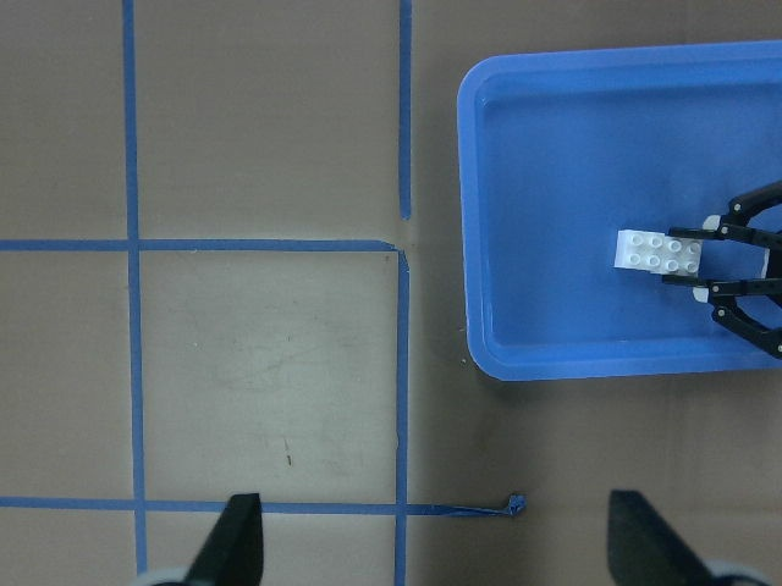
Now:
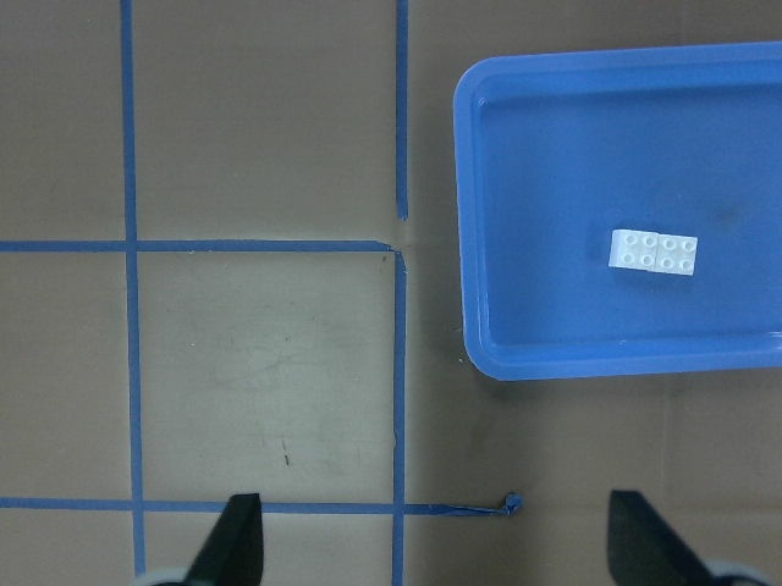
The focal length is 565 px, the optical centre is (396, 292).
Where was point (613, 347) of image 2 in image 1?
[618, 347]
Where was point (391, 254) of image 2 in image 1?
[394, 254]
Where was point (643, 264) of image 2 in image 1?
[649, 265]
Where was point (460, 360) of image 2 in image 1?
[463, 360]
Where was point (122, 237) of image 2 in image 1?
[124, 236]
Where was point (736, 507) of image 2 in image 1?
[740, 508]
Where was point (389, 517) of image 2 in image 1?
[391, 517]
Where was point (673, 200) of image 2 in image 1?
[678, 200]
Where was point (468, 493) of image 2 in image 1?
[471, 494]
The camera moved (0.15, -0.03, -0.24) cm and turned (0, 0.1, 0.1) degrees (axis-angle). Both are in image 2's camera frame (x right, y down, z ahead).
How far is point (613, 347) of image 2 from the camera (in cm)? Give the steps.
Same point in image 1: (618, 347)
Lens distortion: small
Corrected for the turn = (618, 347) rotated by (0, -0.1, -0.1) degrees = (617, 347)
Disparity in x = 617 − 613 = 4 px, too small to triangulate
Depth ≈ 49.6 cm
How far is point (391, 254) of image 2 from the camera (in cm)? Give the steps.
Same point in image 1: (394, 254)
Lens distortion: small
Corrected for the turn = (394, 254) rotated by (0, -0.1, -0.1) degrees = (393, 254)
Disparity in x = 393 − 391 = 2 px, too small to triangulate
Depth ≈ 50.4 cm
